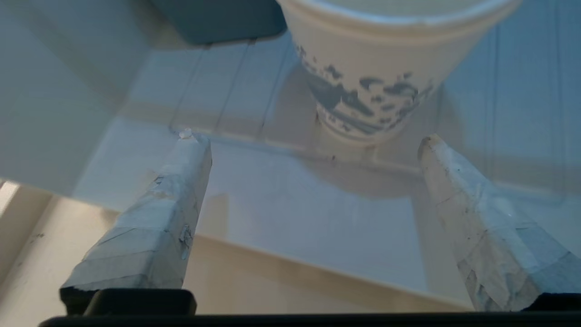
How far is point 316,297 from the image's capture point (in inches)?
7.27

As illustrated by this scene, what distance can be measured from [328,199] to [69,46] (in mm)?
186

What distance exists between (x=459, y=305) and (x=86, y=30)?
27.4 centimetres

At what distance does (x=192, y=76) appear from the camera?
220 millimetres

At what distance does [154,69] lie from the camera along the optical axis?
23.5 cm

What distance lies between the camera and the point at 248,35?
0.734ft

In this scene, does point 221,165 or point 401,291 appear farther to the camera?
point 221,165

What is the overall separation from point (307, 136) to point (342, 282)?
0.307 ft

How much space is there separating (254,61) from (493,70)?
0.156 meters

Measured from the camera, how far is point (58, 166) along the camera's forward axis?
184mm

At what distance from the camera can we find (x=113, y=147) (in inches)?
8.12

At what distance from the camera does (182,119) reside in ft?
0.676

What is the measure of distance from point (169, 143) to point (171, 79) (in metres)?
0.056

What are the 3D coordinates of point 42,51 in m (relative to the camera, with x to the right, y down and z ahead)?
(-0.145, -0.066, 0.172)

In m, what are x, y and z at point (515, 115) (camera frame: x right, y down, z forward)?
(0.130, -0.028, 0.170)

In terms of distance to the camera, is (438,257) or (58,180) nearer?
(438,257)

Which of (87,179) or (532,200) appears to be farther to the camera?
(87,179)

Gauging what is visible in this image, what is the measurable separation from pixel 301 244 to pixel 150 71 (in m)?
0.180

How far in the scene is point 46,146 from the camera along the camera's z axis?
0.578 ft

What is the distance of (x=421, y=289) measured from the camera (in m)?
0.156

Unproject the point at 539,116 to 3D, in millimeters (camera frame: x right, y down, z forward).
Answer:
(142, -27, 168)
